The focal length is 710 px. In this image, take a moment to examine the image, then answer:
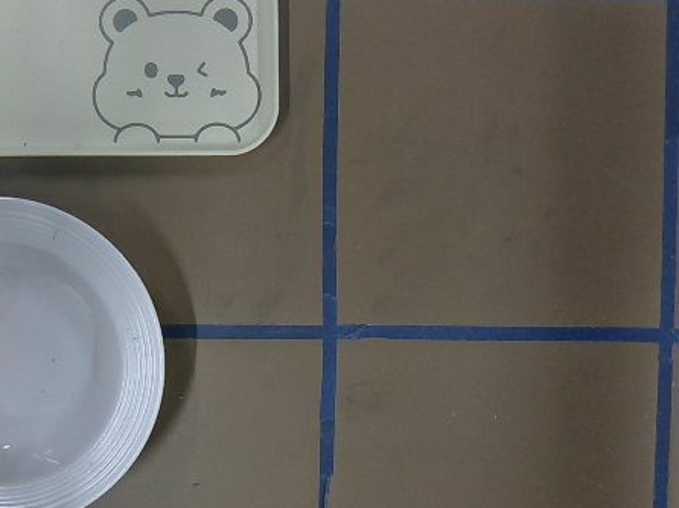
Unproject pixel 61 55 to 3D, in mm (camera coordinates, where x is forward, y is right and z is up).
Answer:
(486, -193, 139)

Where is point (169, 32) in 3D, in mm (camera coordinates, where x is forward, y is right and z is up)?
(491, -118, 154)

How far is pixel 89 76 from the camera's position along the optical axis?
1.598ft

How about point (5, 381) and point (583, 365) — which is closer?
point (5, 381)

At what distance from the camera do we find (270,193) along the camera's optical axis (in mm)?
499

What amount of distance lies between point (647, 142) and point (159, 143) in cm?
34.3

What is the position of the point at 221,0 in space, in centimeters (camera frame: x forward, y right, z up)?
(49.4, -8.2, 17.6)

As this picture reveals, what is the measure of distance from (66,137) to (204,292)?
14.5cm

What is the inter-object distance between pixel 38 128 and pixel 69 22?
0.08 metres

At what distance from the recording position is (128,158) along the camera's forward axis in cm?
49.2

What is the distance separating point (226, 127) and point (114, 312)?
149 mm

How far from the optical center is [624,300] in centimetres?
51.7

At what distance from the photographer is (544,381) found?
513 millimetres

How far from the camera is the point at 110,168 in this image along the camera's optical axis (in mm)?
491

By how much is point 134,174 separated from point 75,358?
0.448 feet

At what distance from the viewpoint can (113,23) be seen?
0.49 metres

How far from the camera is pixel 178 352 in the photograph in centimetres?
49.5

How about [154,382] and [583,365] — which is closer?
[154,382]

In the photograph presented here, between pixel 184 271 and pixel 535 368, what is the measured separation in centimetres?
25.8

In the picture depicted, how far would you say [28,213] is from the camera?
45.6 cm
